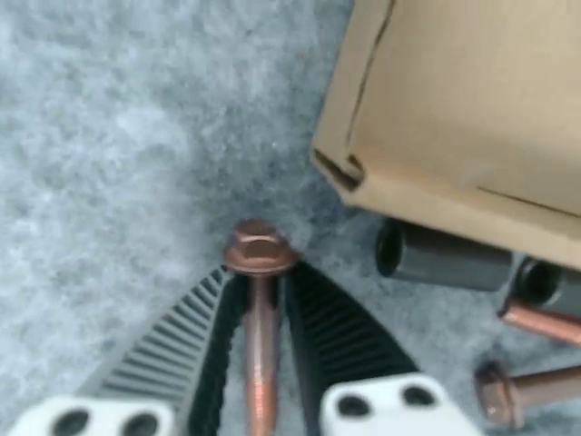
closest to lens, the spot at (x=134, y=361) or the spot at (x=202, y=73) = the spot at (x=134, y=361)
depth order the spot at (x=198, y=351) vs the spot at (x=18, y=54) - farther = the spot at (x=18, y=54)
the spot at (x=226, y=28) distance from lens = 4.5in
